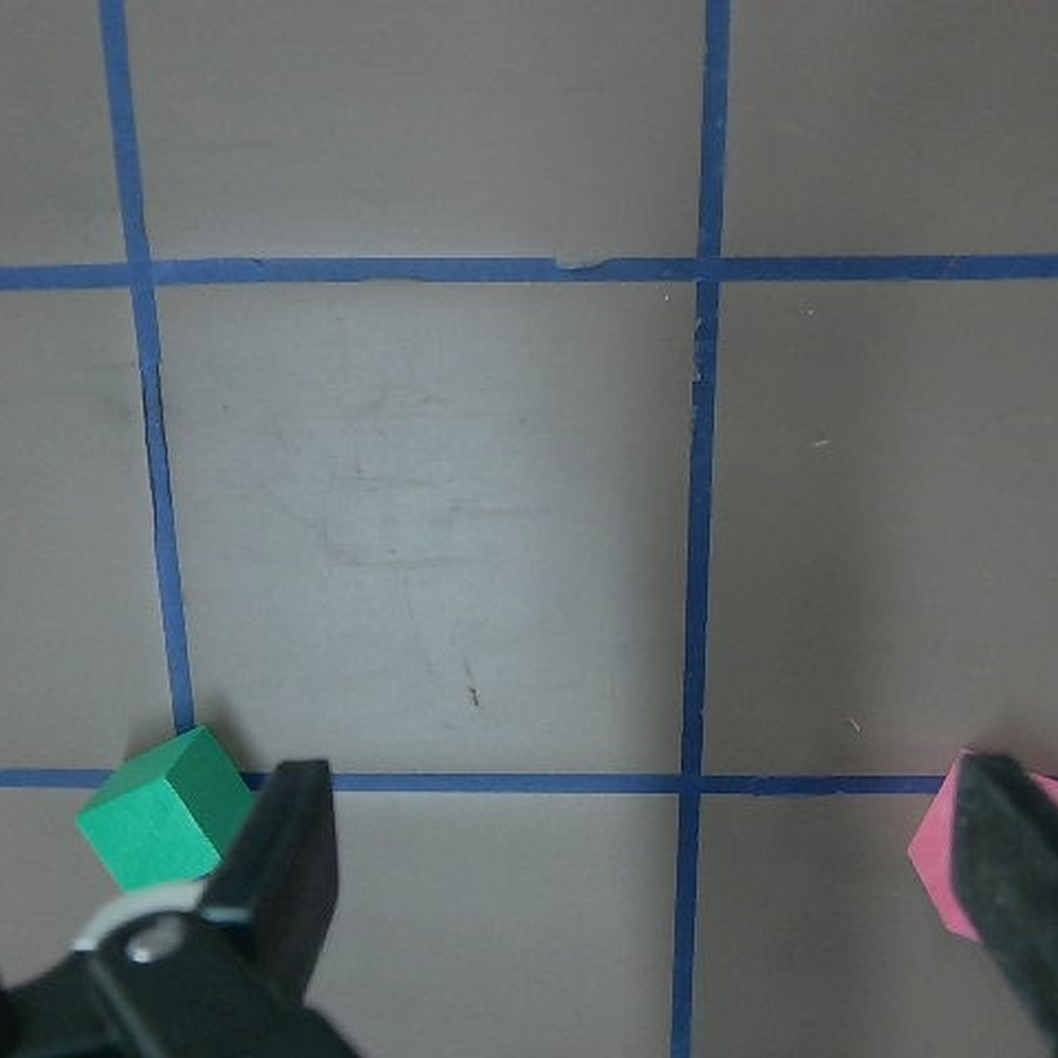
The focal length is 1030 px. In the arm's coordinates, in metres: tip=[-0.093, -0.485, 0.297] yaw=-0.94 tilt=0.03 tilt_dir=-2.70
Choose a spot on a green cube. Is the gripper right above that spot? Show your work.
Green cube: pixel (166, 816)
Where the gripper would land: (614, 454)
Error right in the image ≈ -0.192 m
Error up in the image ≈ -0.143 m
Image right, in the arm's axes = (cos(yaw), sin(yaw)) = (cos(-0.94), sin(-0.94)) = (0.590, -0.808)
Image up, in the arm's axes = (-sin(yaw), cos(yaw)) = (0.808, 0.590)
Move = error right × image right + error up × image up = -0.192 × (0.590, -0.808) + (-0.143) × (0.808, 0.590) = (-0.229, 0.071) m
Goal = tip + move = (-0.093, -0.485) + (-0.229, 0.071) = (-0.322, -0.414) m
Distance to move = √((-0.229)² + 0.071²) = 0.240 m
Lined up (within 0.02 m)? 0.240 ≥ 0.02, so no
